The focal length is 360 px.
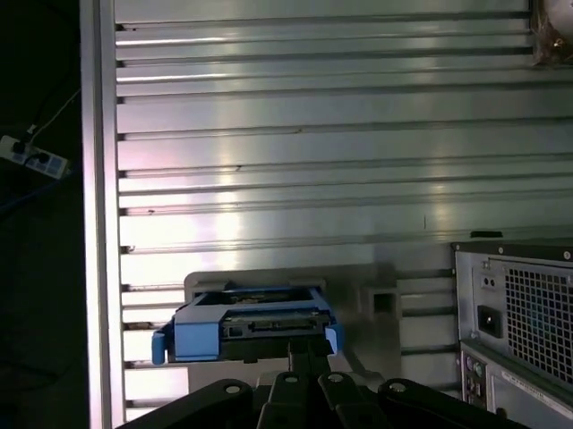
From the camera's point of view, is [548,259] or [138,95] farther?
[138,95]

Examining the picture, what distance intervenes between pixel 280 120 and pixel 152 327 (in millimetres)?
258

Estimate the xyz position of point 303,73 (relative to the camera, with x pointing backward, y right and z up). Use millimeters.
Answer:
(-382, 20, 156)

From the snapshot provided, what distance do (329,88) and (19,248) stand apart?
125.2 centimetres

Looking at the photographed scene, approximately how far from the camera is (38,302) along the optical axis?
1.175 meters

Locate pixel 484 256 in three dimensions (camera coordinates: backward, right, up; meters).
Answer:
(-0.336, 0.191, -0.036)

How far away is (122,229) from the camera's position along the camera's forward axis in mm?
371

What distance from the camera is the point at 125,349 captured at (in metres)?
0.366

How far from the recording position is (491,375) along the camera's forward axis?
307 millimetres

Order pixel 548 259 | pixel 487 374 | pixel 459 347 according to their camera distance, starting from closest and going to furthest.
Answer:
pixel 548 259, pixel 487 374, pixel 459 347

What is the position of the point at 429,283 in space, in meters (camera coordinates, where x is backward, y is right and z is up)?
(-0.374, 0.153, -0.069)

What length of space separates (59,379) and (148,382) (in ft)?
3.527

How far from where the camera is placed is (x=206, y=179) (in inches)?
14.80

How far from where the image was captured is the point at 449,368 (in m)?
0.369

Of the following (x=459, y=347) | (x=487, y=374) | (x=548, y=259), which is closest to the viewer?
(x=548, y=259)

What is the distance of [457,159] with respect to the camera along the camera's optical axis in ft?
1.248

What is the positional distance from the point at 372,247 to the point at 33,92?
1356 mm

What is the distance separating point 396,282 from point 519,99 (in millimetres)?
243

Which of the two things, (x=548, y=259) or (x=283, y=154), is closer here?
(x=548, y=259)

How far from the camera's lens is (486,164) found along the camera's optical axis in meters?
0.380

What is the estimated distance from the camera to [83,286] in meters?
1.183

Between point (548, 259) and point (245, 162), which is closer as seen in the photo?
point (548, 259)

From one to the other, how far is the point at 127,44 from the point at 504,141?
42.2cm
